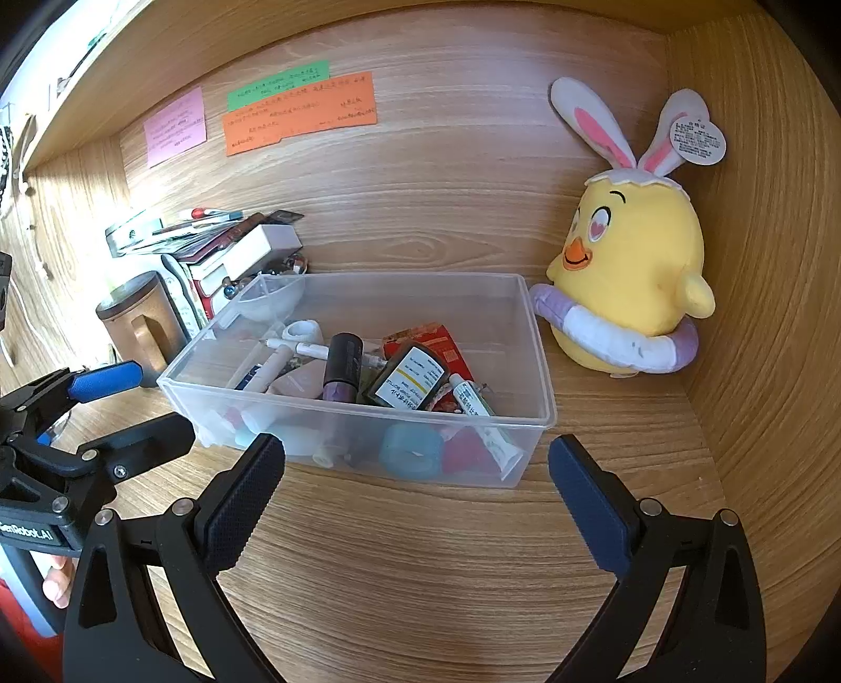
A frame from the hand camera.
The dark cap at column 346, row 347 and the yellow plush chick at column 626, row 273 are 8.2 inches apart.
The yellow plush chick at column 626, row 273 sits 7.3 inches from the camera.
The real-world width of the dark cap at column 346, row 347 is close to 1.0 inches.
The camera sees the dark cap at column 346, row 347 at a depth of 9.2 inches.
